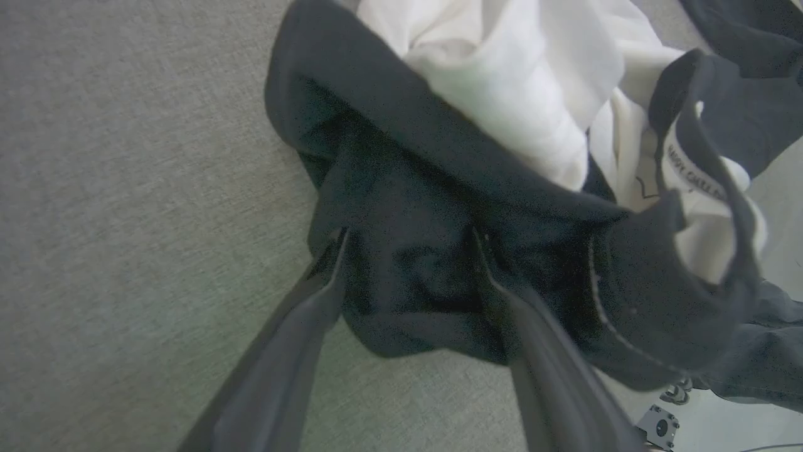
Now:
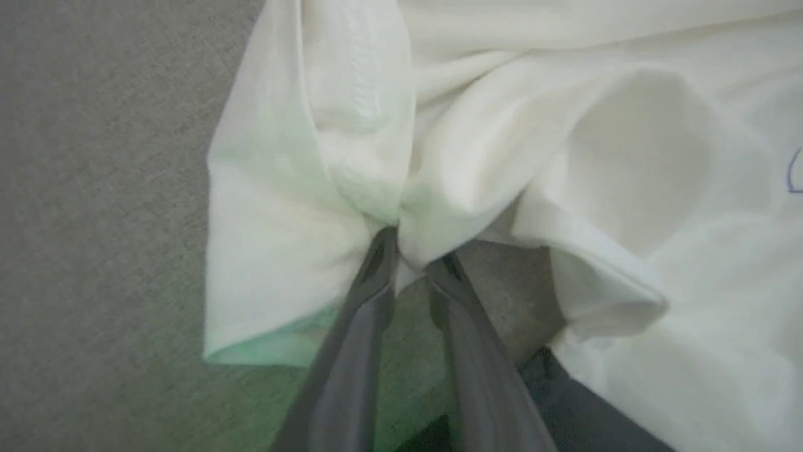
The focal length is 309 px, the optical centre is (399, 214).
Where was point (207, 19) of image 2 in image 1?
out of view
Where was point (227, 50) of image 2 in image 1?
out of view
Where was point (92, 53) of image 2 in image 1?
out of view
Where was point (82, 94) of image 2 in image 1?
out of view
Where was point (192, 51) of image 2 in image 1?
out of view
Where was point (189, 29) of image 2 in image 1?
out of view
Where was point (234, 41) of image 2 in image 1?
out of view
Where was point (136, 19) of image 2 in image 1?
out of view
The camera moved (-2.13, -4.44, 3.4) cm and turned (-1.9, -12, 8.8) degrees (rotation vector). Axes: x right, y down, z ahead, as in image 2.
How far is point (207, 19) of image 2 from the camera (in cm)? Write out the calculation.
Same point in image 1: out of view, so can't triangulate
Estimated depth ~ 10.9 cm
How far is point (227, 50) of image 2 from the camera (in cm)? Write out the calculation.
Same point in image 1: out of view, so can't triangulate
Estimated depth ~ 10.7 cm
